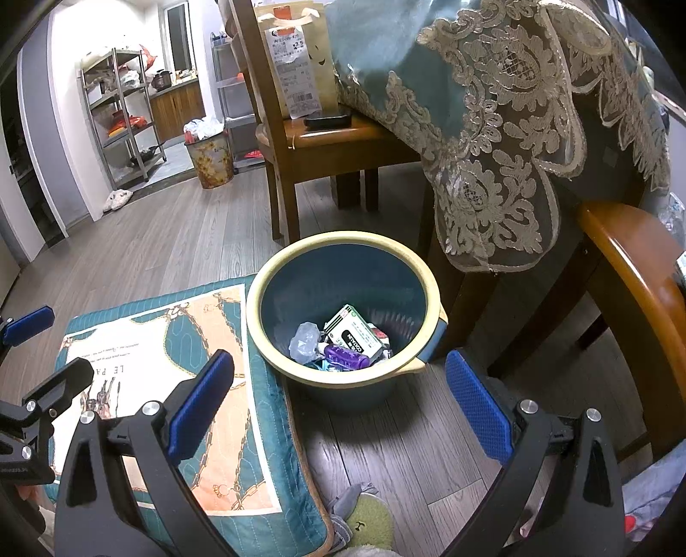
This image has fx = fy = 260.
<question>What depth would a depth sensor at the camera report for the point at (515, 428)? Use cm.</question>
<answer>5.7 centimeters.</answer>
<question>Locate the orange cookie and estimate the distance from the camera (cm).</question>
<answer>I can't find the orange cookie in this picture.</answer>
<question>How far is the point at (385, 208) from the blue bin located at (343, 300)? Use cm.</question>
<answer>58.9 centimeters.</answer>
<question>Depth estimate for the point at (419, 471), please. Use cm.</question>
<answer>37.6 centimeters.</answer>
